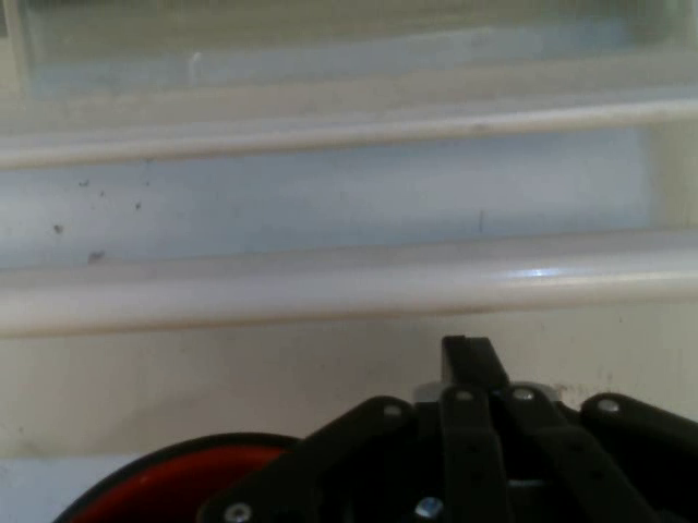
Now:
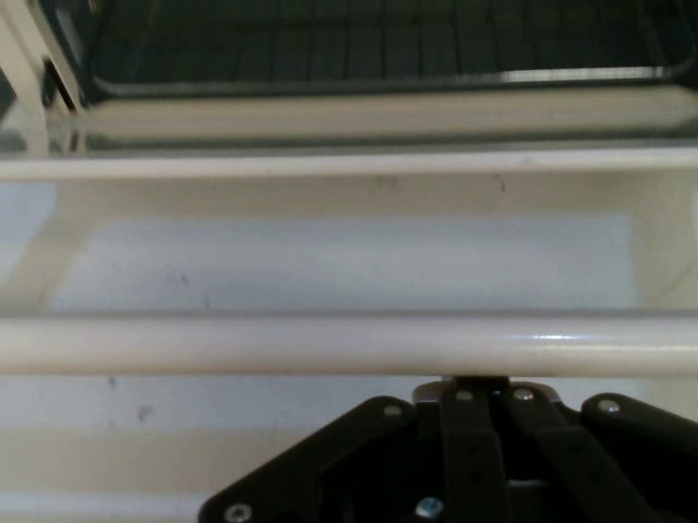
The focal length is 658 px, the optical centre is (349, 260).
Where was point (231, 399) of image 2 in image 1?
[189, 240]
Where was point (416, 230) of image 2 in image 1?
[380, 51]
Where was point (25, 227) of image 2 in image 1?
out of view
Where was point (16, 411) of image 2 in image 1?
out of view
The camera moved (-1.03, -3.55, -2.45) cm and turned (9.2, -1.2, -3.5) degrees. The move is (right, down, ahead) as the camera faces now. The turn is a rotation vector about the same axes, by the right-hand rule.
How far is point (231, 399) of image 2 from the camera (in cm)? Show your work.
In image 1: (189, 240)
Lens distortion: small
With the camera's turn undone = (189, 240) rotated by (-9.2, 1.2, 3.5) degrees = (201, 337)
Disparity in y = 337 - 399 = -62 px
Pixels from centre = 337 - 260 = 77 px
Depth = (focal length · move down - pixels from centre · move ahead) / disparity = (658 · (-3.55) - 77 · (-2.45)) / (-62) = (-2335.9 - (-188.65)) / (-62) = -2147.25 / (-62) = 34.6 cm
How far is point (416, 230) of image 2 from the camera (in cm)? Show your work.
In image 1: (380, 51)
Lens distortion: small
With the camera's turn undone = (380, 51) rotated by (-9.2, 1.2, 3.5) degrees = (402, 165)
Disparity in y = 165 - 230 = -65 px
Pixels from centre = 165 - 260 = -95 px
Depth = (focal length · move down - pixels from centre · move ahead) / disparity = (658 · (-3.55) - (-95) · (-2.45)) / (-65) = (-2335.9 - 232.75) / (-65) = -2568.65 / (-65) = 39.5 cm
